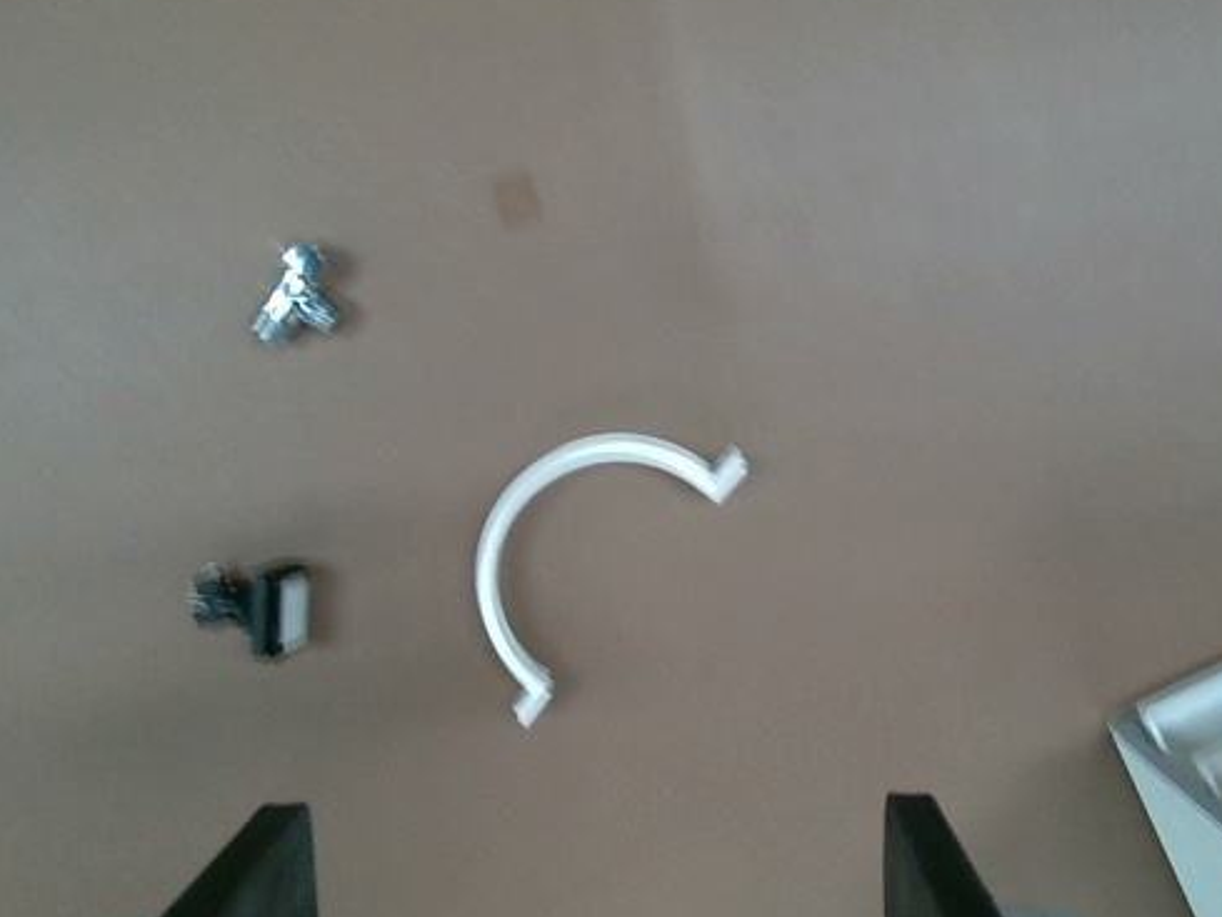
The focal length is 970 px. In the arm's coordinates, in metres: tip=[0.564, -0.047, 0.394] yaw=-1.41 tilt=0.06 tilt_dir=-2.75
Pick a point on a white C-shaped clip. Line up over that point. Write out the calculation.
White C-shaped clip: pixel (715, 480)
Spot straight below the gripper: (638, 463)
Gap right in the picture ≈ 0.044 m
Gap up in the picture ≈ -0.009 m
Picture right, in the arm's axes = (cos(yaw), sin(yaw)) = (cos(-1.41), sin(-1.41)) = (0.160, -0.987)
Picture up, in the arm's axes = (-sin(yaw), cos(yaw)) = (0.987, 0.160)
Move = gap right × picture right + gap up × picture up = 0.044 × (0.160, -0.987) + (-0.009) × (0.987, 0.160) = (-0.002, -0.045) m
Target = tip + move = (0.564, -0.047) + (-0.002, -0.045) = (0.562, -0.092) m
Distance to move = √((-0.002)² + (-0.045)²) = 0.045 m
Already lined up (within 0.02 m)? 0.045 ≥ 0.02, so no
